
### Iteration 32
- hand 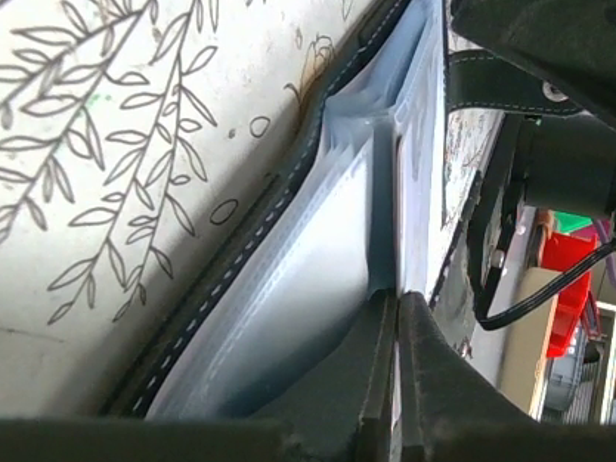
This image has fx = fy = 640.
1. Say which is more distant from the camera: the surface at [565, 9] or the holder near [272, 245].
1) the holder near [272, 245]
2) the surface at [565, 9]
2

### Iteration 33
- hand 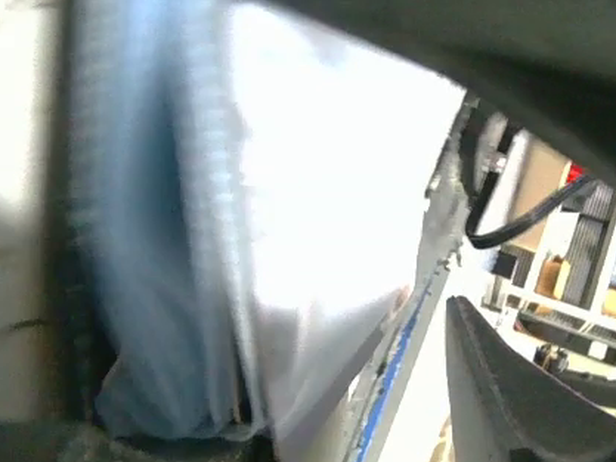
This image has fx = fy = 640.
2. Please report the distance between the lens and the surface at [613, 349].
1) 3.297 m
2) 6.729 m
1
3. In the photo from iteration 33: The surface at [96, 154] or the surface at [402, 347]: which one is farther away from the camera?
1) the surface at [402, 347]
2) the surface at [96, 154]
1

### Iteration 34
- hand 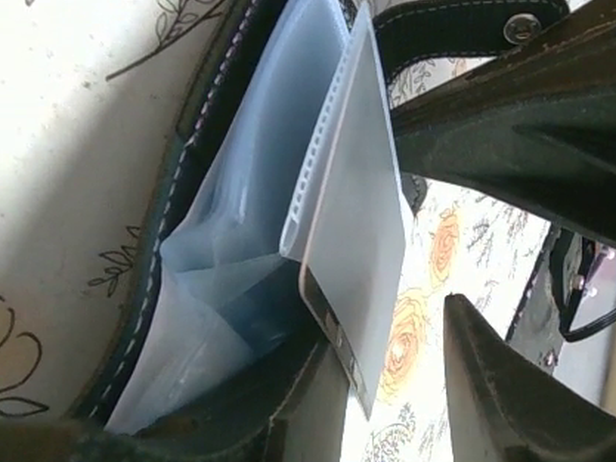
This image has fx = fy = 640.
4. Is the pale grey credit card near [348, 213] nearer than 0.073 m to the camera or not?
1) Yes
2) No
2
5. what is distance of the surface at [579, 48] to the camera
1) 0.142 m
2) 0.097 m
1
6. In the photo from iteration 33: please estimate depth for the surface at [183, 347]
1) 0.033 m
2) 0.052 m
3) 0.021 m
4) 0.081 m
4
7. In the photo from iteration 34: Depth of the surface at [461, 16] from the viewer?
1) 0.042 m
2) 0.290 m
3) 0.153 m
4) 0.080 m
3
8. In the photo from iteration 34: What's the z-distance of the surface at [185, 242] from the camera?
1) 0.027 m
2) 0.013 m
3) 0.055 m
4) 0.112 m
4
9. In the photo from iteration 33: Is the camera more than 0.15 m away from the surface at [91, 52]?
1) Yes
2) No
2
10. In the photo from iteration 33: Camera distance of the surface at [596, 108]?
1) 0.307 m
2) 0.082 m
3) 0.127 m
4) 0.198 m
2
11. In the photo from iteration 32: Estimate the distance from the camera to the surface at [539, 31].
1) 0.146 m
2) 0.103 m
1
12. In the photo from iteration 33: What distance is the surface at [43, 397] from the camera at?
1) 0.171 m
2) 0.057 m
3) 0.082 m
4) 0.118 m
3
